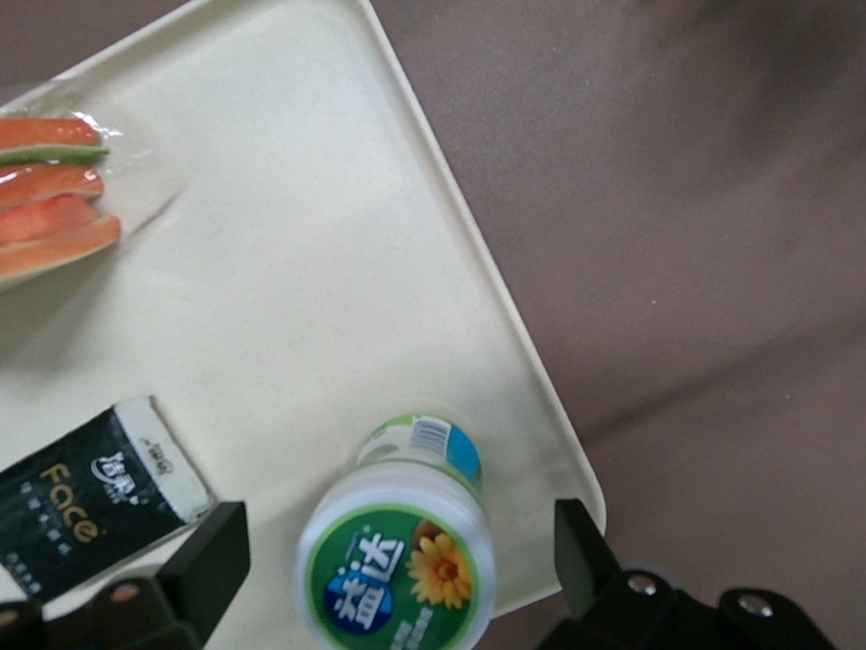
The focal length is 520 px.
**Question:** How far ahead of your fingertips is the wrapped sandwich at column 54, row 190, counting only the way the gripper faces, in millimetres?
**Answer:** 47 millimetres or so.

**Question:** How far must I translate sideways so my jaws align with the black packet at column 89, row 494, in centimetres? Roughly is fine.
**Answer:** 12 centimetres to the left to line up with the black packet at column 89, row 494.

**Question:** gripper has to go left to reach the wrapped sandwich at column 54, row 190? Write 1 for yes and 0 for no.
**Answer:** 1

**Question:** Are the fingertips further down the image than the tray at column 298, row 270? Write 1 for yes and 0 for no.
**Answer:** 1.

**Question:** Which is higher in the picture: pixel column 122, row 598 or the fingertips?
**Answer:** The fingertips are higher in the picture.

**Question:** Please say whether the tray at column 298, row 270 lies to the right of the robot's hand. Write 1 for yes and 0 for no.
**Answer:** 0

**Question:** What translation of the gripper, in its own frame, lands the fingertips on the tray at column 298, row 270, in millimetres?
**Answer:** In the gripper's frame, the offset from the fingertips to the tray at column 298, row 270 is 47 millimetres to the left, 68 millimetres up and 65 millimetres forward.

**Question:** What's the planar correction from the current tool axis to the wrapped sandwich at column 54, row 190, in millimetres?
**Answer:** The in-plane displacement from the gripper axis to the wrapped sandwich at column 54, row 190 amounts to 132 millimetres to the left and 98 millimetres up.

